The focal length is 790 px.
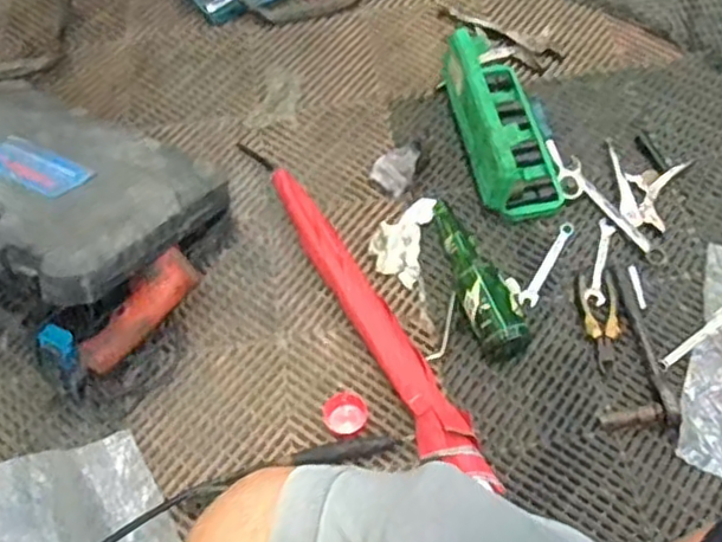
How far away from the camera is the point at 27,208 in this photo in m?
0.96

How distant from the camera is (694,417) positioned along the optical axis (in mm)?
966

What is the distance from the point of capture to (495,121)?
3.540 ft

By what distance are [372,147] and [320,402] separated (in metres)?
0.43

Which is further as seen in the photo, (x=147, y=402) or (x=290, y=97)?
(x=290, y=97)

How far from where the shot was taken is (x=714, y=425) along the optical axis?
3.143ft

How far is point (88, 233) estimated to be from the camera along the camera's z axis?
92.1 cm

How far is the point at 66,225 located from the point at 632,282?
2.388 feet

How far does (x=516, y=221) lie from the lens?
1.15 metres

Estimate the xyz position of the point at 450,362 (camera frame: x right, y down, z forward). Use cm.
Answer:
(11.8, 12.1, 102.4)

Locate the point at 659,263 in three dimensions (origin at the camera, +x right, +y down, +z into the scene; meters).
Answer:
(0.422, -0.011, 1.081)

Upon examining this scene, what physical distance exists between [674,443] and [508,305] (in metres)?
0.27

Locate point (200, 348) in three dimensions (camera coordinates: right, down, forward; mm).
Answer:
(-213, 104, 1068)

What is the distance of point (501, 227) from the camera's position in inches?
45.10

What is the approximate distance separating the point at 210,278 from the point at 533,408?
1.561 ft

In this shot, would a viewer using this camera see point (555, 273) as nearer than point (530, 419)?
No

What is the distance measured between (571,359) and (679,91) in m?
0.53

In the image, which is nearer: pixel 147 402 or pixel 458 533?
pixel 458 533

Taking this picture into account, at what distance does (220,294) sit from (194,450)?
0.22 metres

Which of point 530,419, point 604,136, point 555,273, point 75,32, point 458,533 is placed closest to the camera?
point 458,533

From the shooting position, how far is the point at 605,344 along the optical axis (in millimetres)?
1014

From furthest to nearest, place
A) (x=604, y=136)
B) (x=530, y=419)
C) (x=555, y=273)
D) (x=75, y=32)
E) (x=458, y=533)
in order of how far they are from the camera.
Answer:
1. (x=75, y=32)
2. (x=604, y=136)
3. (x=555, y=273)
4. (x=530, y=419)
5. (x=458, y=533)

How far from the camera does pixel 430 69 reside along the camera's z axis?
1.31 metres
